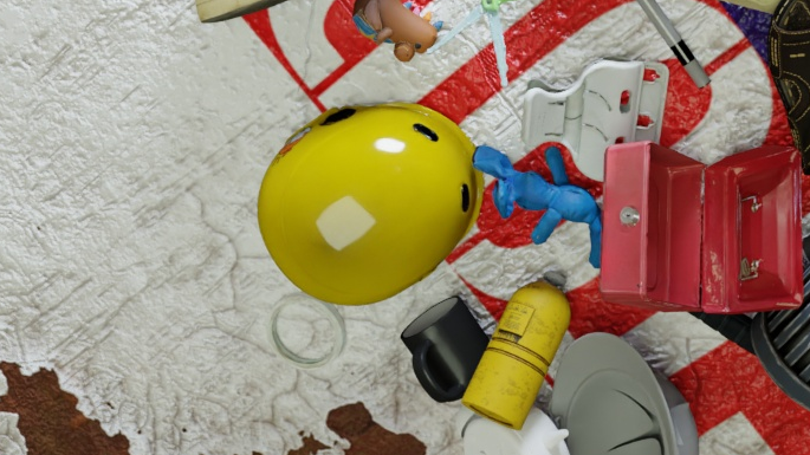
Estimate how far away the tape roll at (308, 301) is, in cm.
124.3
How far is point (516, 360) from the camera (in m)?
1.103
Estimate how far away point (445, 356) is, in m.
1.127
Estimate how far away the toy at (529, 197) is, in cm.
110.5
